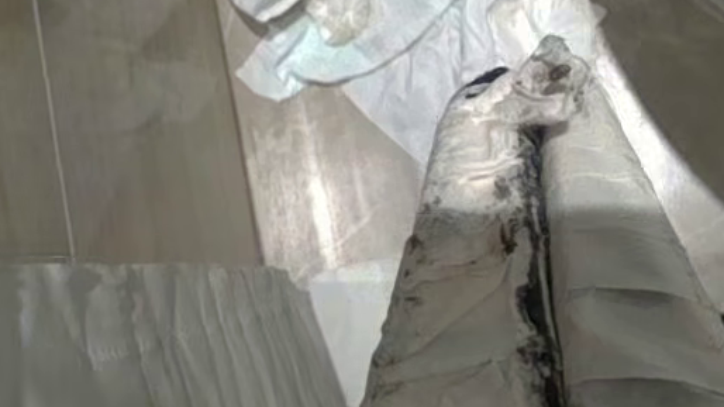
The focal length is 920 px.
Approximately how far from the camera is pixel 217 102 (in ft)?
2.271

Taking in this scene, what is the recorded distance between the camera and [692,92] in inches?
25.55

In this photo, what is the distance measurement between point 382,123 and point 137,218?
0.807 ft

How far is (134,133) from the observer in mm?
535

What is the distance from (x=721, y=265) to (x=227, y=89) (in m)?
0.390

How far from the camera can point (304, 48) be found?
717 millimetres

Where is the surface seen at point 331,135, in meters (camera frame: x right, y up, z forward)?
(-0.021, 0.054, 0.717)

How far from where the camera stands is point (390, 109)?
707mm

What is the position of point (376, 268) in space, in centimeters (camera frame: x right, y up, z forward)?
(1.4, -4.8, 70.5)

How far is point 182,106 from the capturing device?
61.7 cm

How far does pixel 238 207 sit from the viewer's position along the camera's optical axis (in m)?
0.689

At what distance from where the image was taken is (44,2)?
45.9 centimetres

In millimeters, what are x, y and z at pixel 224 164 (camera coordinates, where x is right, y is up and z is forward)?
(-97, 30, 680)

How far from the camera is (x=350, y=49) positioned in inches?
27.95
